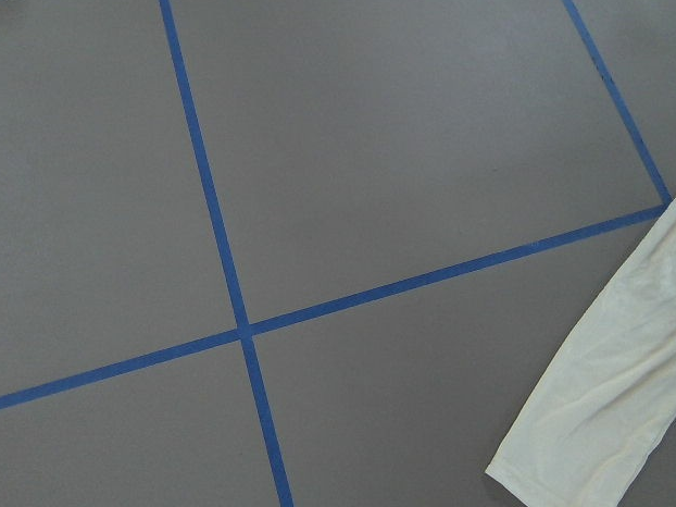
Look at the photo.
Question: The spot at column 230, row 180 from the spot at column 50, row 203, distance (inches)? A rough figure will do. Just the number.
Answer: 6

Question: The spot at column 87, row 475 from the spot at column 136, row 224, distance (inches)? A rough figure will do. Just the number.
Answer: 8

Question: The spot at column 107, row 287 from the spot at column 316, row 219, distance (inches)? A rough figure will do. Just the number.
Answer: 7

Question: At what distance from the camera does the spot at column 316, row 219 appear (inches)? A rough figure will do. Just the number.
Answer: 18

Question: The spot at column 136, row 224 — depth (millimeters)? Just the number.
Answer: 447

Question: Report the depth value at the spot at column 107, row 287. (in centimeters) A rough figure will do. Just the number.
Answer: 43

